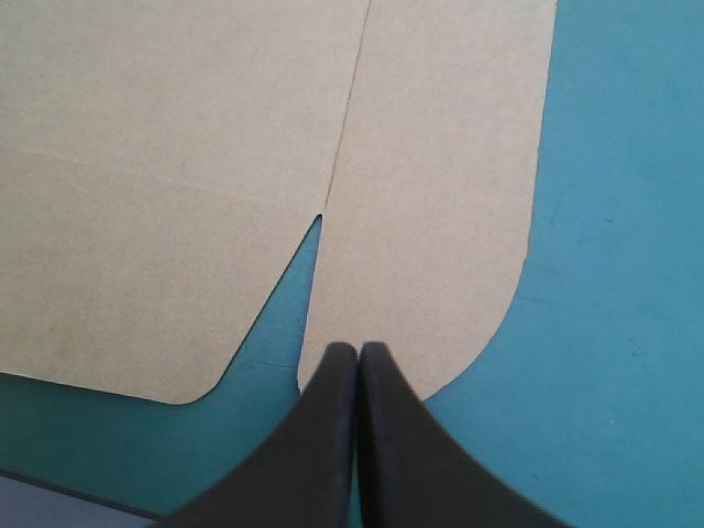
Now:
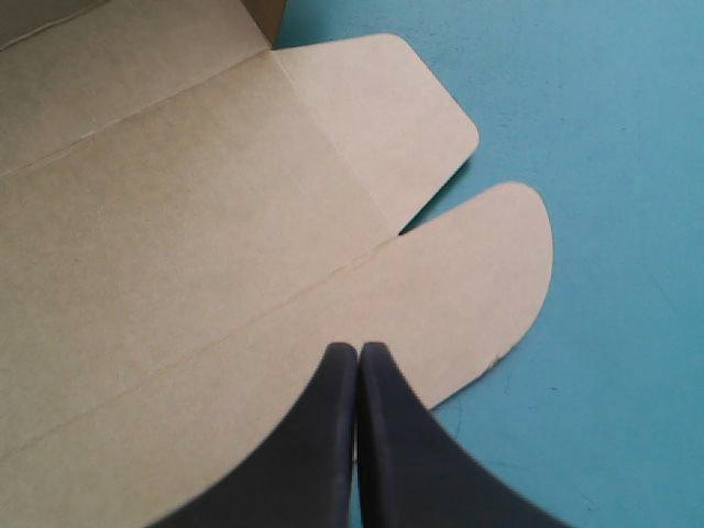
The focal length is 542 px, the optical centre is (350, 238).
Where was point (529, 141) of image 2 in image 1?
out of view
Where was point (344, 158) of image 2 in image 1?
out of view
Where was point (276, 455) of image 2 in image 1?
on the gripper
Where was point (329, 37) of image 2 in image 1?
out of view
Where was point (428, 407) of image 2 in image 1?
[457, 235]
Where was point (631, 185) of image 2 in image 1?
out of view
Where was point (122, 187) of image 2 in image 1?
out of view
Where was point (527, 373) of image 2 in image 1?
[579, 201]
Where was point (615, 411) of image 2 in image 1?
[679, 249]
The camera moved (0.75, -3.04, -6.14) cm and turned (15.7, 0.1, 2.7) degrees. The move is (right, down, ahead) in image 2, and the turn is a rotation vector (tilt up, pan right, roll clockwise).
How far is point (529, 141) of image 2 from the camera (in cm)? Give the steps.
Match in image 1: out of view, so can't triangulate
Depth ~ 41.4 cm
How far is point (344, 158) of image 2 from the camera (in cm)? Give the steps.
Match in image 1: out of view, so can't triangulate
Depth ~ 38.1 cm
